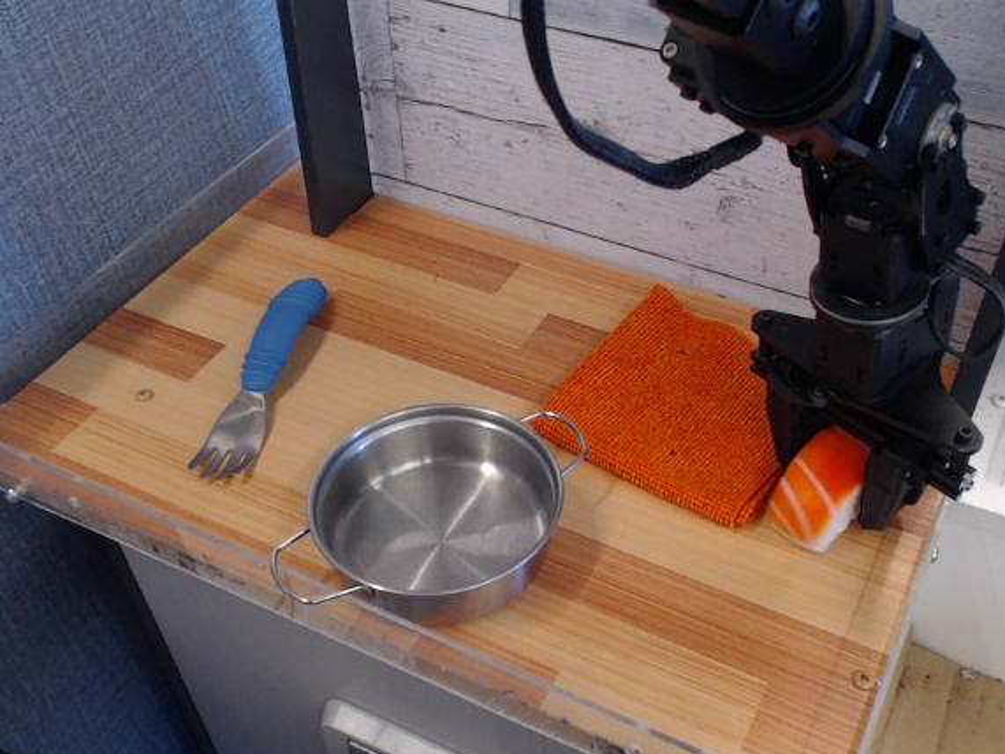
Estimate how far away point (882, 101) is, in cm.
28.9
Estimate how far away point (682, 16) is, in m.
0.24
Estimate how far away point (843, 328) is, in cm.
37.5
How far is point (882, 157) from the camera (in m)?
0.29
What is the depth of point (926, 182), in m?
0.31
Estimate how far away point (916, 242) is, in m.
0.34
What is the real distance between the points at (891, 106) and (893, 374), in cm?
12.3
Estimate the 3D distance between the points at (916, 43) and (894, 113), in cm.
1.9
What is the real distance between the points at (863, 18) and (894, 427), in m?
0.20
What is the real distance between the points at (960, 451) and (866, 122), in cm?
13.4
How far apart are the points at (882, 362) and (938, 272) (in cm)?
3.8
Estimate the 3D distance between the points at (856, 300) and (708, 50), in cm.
13.1
